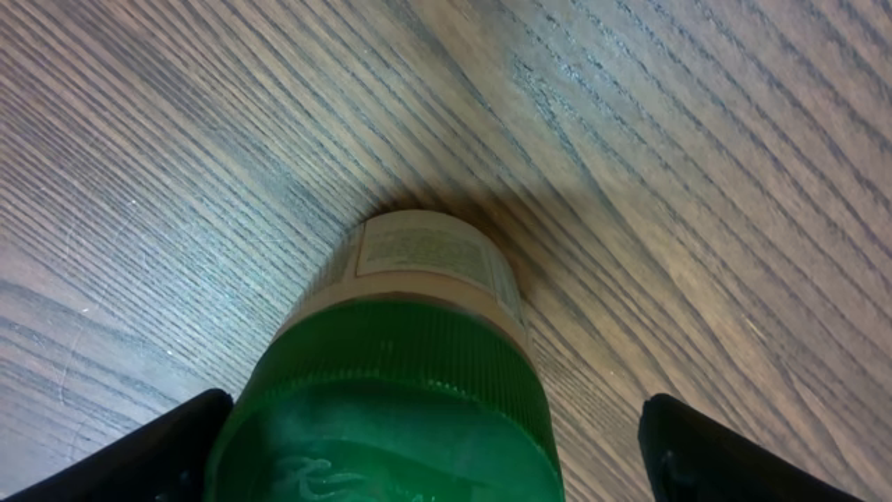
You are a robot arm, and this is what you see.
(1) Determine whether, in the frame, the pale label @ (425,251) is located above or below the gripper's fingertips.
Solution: The pale label @ (425,251) appears above the gripper's fingertips in the frame.
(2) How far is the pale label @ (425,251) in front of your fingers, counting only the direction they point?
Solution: That'd be 0.03 meters.
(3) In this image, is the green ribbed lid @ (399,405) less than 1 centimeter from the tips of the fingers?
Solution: no
